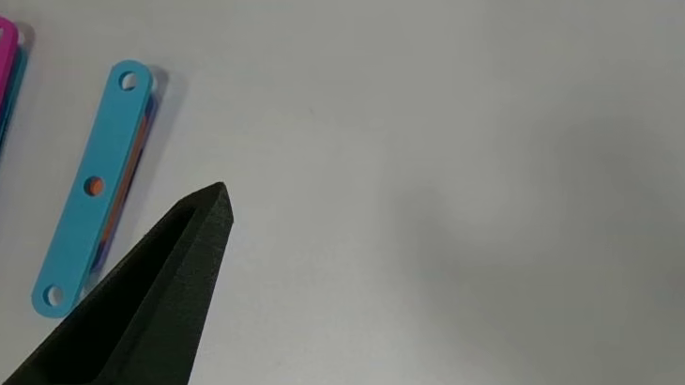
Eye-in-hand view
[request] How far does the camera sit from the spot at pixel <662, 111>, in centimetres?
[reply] 25.1 cm
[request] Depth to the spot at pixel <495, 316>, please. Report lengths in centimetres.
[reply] 24.5 cm
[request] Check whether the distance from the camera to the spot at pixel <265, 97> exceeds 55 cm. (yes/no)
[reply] no
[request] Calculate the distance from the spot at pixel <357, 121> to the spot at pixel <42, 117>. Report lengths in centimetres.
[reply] 15.2 cm
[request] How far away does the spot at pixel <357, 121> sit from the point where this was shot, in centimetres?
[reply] 27.8 cm
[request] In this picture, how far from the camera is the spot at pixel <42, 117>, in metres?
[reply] 0.312 m
